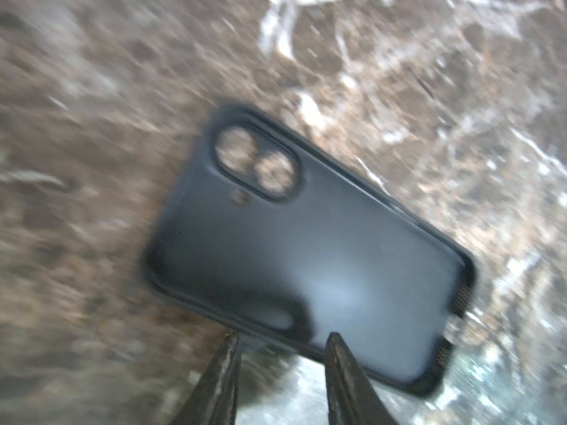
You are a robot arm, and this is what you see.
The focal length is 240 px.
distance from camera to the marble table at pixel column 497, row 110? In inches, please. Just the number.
5.6
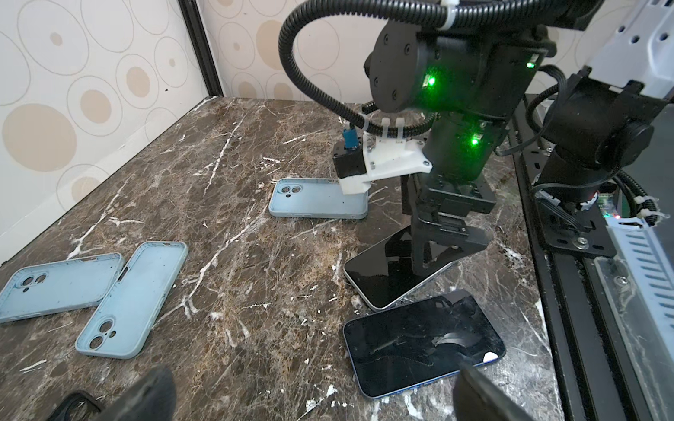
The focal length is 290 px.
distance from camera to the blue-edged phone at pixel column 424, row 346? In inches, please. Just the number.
11.3
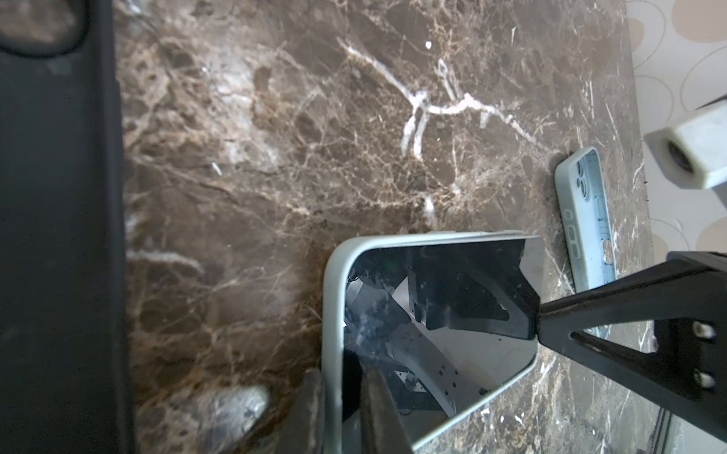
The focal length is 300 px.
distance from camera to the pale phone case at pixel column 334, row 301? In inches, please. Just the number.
3.7
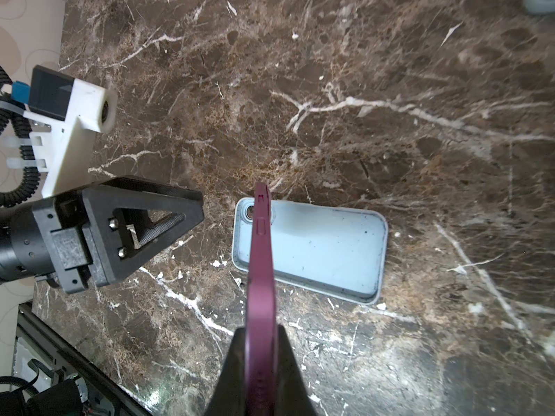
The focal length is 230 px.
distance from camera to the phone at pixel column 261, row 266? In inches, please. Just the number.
2.9
